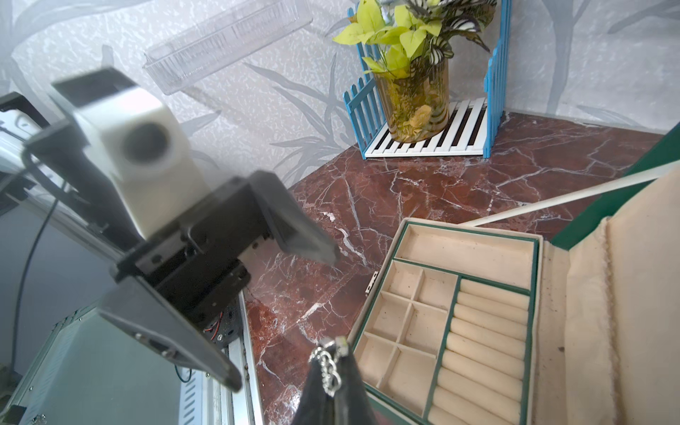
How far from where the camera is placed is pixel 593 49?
416mm

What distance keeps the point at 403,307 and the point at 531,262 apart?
0.149 m

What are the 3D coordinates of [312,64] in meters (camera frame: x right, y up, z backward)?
(-0.055, 0.389, -0.666)

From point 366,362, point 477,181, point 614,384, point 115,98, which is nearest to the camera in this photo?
point 115,98

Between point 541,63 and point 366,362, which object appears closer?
point 366,362

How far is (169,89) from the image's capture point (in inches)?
19.15

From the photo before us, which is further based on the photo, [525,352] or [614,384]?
[525,352]

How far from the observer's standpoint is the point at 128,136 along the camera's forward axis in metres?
0.109

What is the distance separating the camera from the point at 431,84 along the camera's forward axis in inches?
19.95

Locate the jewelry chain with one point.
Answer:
(329, 362)

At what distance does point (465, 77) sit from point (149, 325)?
0.780 m

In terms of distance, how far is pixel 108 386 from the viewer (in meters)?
0.453

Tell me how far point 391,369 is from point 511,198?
32.7 cm

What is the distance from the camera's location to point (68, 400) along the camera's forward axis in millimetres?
469

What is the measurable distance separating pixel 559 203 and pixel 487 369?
0.545 ft

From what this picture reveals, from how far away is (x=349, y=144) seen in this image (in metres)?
0.813

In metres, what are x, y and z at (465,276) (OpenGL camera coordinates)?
(0.155, -0.067, -0.279)

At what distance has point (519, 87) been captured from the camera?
54.1 cm
